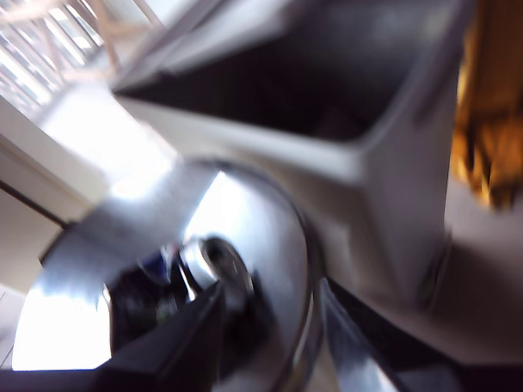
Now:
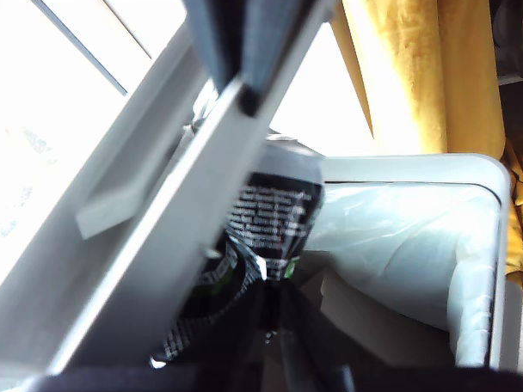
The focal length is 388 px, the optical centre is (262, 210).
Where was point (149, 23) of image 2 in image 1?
out of view
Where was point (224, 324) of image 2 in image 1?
on the gripper
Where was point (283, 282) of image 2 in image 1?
on the gripper
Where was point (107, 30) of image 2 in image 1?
out of view
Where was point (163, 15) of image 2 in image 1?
out of view
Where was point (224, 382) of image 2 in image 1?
on the gripper
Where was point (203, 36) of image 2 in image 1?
out of view
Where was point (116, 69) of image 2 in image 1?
out of view
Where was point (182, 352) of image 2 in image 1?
on the gripper
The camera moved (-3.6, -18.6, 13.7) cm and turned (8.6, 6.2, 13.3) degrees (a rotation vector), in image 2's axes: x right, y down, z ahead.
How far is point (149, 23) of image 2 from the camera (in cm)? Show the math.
Same point in image 1: out of view, so can't triangulate
Depth by eye ≈ 67.4 cm
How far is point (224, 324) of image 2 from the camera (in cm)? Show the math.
Same point in image 1: it moves with the camera, so can't triangulate
Depth by eye ≈ 9.8 cm
